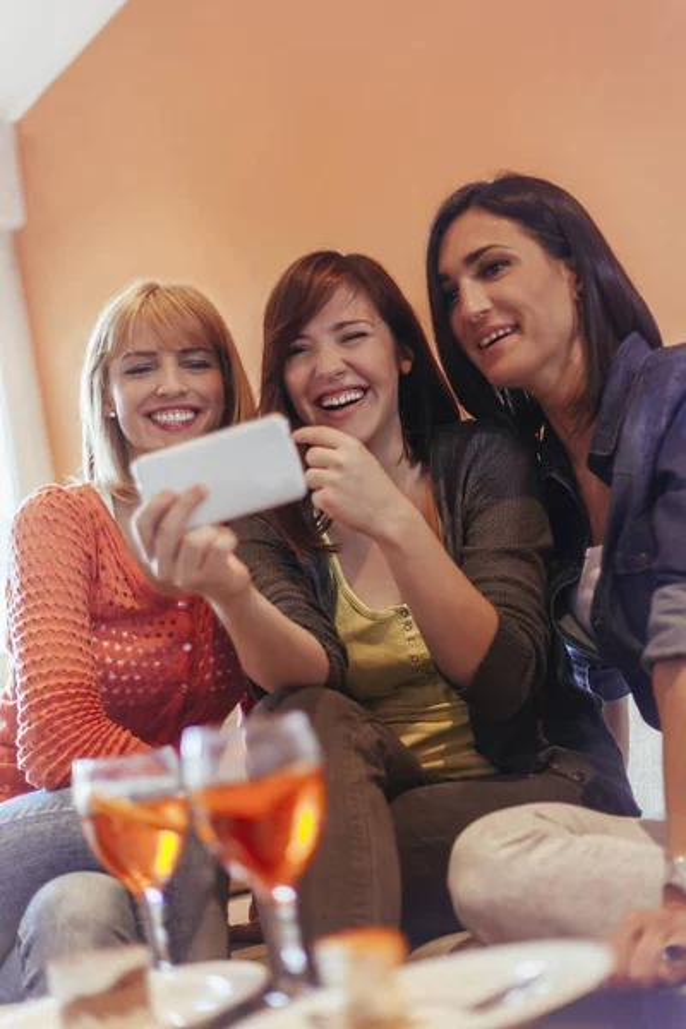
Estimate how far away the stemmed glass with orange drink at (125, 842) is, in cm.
68.2
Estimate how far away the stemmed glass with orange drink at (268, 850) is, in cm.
61.3
